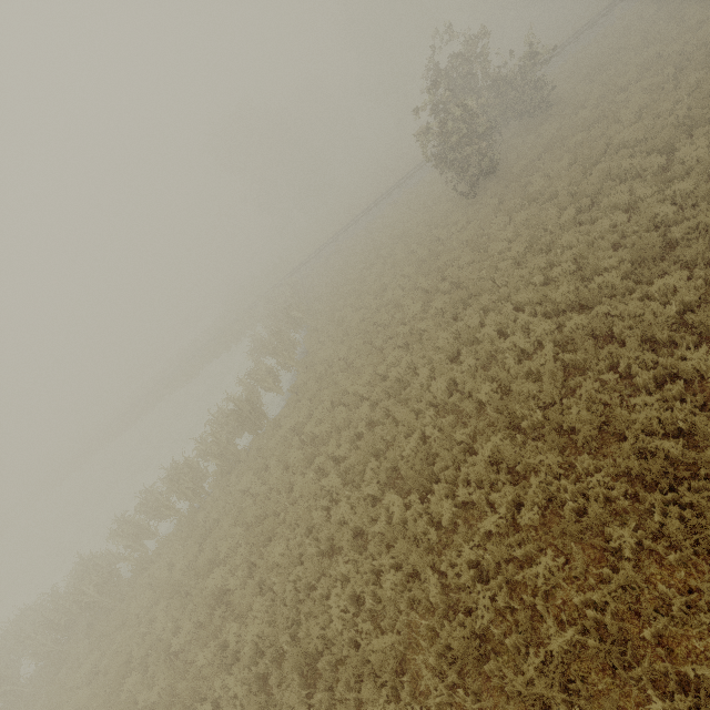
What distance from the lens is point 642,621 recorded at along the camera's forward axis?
15.9 feet

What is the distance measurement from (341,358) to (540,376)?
953 cm

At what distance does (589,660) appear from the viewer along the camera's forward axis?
5098 millimetres

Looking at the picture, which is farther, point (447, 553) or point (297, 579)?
point (297, 579)

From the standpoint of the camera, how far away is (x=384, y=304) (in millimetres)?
17406

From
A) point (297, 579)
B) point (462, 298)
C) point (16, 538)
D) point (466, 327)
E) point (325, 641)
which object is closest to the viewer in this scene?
point (325, 641)

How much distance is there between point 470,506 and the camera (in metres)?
7.82

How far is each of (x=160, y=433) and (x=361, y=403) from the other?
26.9m

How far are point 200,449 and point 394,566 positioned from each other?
1411 centimetres

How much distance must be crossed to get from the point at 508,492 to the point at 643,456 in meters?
2.46

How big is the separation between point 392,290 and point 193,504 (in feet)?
44.5

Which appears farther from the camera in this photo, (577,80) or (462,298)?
(577,80)

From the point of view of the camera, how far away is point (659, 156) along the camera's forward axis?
11031 millimetres

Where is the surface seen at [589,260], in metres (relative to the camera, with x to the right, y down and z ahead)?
(6.56, -2.65, 9.93)

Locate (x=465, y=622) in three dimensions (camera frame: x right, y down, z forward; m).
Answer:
(1.83, 4.45, 5.90)

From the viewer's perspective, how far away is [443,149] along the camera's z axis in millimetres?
19016

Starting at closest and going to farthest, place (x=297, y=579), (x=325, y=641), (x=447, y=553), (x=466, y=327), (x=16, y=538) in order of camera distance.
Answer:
1. (x=447, y=553)
2. (x=325, y=641)
3. (x=297, y=579)
4. (x=466, y=327)
5. (x=16, y=538)

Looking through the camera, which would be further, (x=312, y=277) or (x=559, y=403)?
(x=312, y=277)
